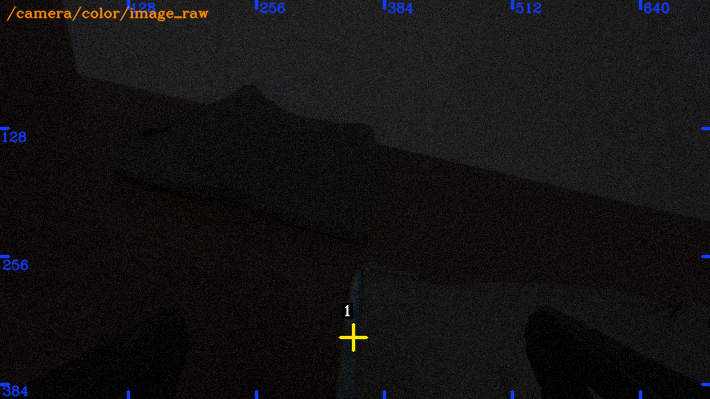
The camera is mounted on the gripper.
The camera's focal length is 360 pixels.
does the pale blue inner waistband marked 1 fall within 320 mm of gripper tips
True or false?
true
